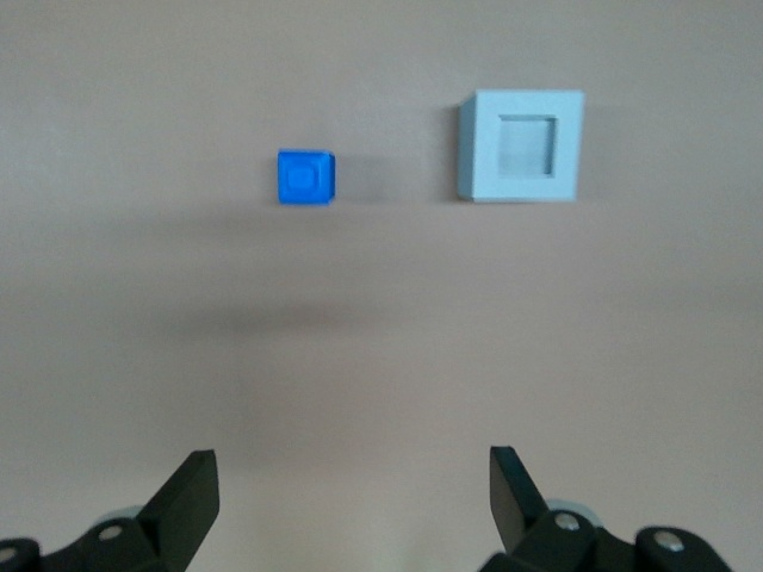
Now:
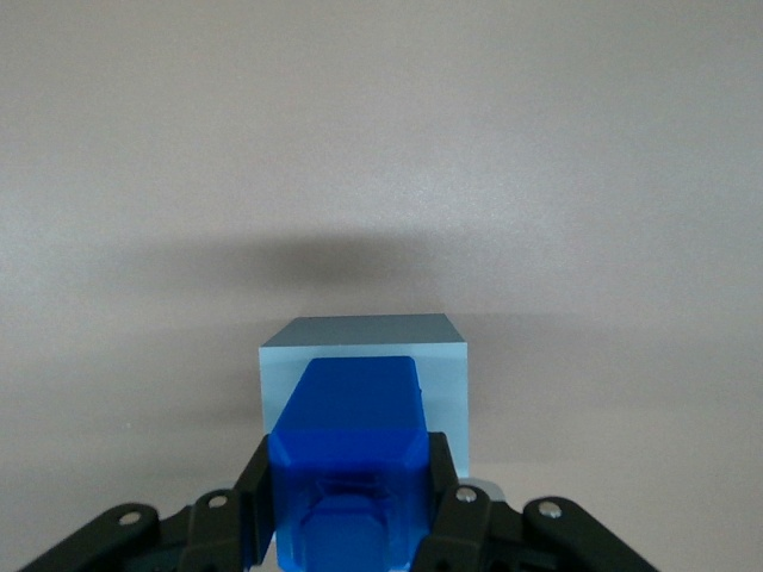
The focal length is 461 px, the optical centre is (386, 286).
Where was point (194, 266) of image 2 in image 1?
[406, 69]
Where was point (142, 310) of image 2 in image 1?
[371, 97]
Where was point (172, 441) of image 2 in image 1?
[384, 183]
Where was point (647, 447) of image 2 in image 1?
[668, 196]
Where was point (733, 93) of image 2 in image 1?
out of view
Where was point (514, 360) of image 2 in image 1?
[595, 138]
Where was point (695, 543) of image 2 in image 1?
[688, 256]
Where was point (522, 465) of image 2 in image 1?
[594, 204]
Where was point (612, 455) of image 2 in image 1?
[646, 200]
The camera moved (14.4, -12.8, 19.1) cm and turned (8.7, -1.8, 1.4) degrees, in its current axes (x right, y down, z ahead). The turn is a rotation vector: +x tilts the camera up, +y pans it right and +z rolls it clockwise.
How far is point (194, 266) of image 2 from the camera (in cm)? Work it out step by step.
Match in image 1: (406, 69)
Lens distortion: small
With the camera's turn undone = (406, 69) rotated by (-8.7, 1.8, -1.4) degrees = (415, 149)
Shift in x = 415 − 194 = 221 px
Pixels from centre = 415 − 386 = 29 px
Depth = (focal length × move right − pixels from centre × move ahead) ÷ shift = (461 × 14.4 − 29 × 19.1) ÷ 221 = (6638.4 − 553.9) ÷ 221 = 6084.5 ÷ 221 = 27.5 cm
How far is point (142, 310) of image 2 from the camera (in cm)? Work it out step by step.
Match in image 1: (371, 97)
Lens distortion: small
With the camera's turn undone = (371, 97) rotated by (-8.7, 1.8, -1.4) degrees = (382, 175)
Shift in x = 382 − 142 = 240 px
Pixels from centre = 382 − 386 = -4 px
Depth = (focal length × move right − pixels from centre × move ahead) ÷ shift = (461 × 14.4 − (-4) × 19.1) ÷ 240 = (6638.4 − (-76.4)) ÷ 240 = 6714.8 ÷ 240 = 28.0 cm
